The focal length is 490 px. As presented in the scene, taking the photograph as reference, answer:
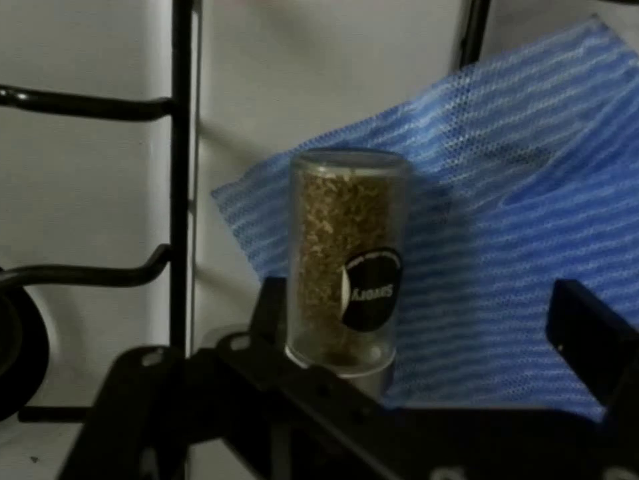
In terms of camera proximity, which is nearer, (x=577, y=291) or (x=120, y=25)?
(x=577, y=291)

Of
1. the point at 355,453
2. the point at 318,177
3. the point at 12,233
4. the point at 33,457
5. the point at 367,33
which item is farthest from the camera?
the point at 33,457

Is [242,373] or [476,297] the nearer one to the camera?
[242,373]

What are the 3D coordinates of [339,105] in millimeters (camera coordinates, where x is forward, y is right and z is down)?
(193, 8, -53)

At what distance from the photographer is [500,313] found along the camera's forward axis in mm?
198

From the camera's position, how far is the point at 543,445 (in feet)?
0.280

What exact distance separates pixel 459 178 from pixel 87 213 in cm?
15.7

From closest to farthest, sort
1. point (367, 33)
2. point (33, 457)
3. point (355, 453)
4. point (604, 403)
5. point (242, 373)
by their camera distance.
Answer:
point (355, 453), point (242, 373), point (604, 403), point (367, 33), point (33, 457)

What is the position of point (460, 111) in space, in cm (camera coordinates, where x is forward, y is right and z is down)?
(17.6, 5.1, -4.6)

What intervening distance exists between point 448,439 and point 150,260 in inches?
5.55

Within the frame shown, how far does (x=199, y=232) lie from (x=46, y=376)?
4.45 inches

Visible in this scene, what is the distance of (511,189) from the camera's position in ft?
0.601

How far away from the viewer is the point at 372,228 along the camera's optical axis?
16.5 centimetres

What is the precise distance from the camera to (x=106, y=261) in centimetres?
22.1

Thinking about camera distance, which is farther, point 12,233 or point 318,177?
point 12,233

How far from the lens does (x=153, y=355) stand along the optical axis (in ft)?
0.351

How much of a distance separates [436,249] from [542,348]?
0.060m

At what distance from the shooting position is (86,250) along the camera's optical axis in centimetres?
21.8

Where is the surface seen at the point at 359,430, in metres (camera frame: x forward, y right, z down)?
(0.080, 0.007, 0.031)

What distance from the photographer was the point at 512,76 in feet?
0.557

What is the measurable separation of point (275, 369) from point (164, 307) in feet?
0.464

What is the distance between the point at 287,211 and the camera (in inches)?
7.51

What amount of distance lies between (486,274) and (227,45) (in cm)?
13.2
